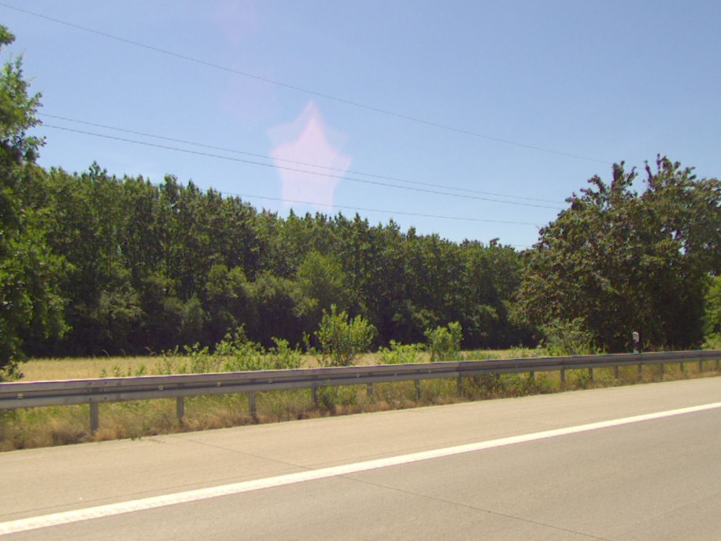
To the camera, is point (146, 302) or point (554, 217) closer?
point (554, 217)

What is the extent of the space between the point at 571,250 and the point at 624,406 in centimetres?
1909

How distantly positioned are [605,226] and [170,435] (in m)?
24.4

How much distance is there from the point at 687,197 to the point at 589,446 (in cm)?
2708

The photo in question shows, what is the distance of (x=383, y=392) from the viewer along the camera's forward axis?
1330cm

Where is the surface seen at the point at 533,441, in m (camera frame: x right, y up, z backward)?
(2.10, -2.03, -9.16)

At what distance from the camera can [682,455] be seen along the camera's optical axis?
839 centimetres

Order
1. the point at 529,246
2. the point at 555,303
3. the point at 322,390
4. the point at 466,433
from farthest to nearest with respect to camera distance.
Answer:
1. the point at 529,246
2. the point at 555,303
3. the point at 322,390
4. the point at 466,433

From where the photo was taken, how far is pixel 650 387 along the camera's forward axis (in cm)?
1706

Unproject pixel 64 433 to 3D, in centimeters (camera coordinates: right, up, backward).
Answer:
(-371, -197, -880)

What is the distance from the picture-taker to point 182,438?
8.82m

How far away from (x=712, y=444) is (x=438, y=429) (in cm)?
328

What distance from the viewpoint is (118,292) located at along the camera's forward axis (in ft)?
232

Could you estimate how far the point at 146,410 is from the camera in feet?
34.0

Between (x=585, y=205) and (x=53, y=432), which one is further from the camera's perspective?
(x=585, y=205)

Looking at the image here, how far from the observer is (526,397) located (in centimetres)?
1444

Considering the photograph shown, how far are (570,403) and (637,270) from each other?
57.9 ft

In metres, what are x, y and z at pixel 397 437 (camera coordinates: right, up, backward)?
(0.45, -2.02, -9.21)

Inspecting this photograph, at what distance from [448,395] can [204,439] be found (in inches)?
247

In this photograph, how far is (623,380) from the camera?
18.8 metres

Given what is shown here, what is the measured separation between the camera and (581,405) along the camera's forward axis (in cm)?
1315

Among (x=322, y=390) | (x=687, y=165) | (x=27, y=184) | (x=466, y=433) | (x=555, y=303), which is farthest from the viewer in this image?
(x=27, y=184)

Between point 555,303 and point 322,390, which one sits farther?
point 555,303
